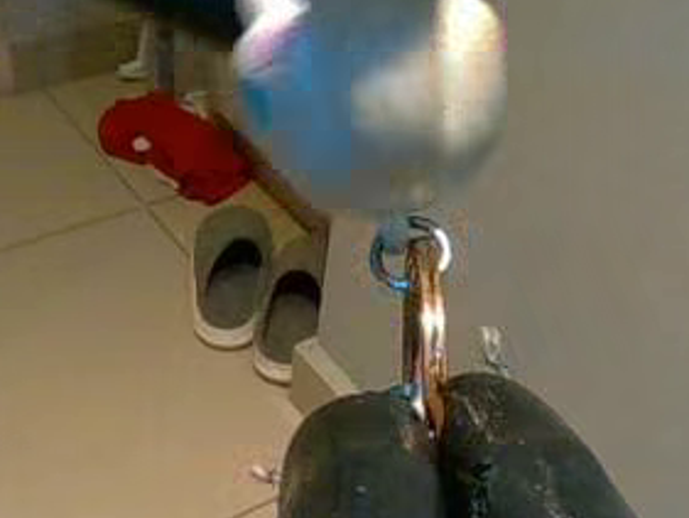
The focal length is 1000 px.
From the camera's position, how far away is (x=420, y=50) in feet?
0.342

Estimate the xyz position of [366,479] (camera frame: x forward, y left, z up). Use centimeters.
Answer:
(7.2, -0.2, -1.6)

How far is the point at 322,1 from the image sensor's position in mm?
103

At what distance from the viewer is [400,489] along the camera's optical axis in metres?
0.072

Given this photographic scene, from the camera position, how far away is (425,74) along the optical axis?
0.104m

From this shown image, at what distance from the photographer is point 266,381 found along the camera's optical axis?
3.766 feet

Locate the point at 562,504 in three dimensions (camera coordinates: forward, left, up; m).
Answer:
(0.068, -0.015, -0.017)

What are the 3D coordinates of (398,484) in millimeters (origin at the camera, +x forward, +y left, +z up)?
(73, -4, -17)

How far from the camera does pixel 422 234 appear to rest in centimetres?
11.6

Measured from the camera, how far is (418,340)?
10.4 centimetres

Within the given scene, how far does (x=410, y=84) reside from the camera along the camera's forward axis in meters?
0.104

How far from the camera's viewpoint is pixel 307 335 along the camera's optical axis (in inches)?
45.22
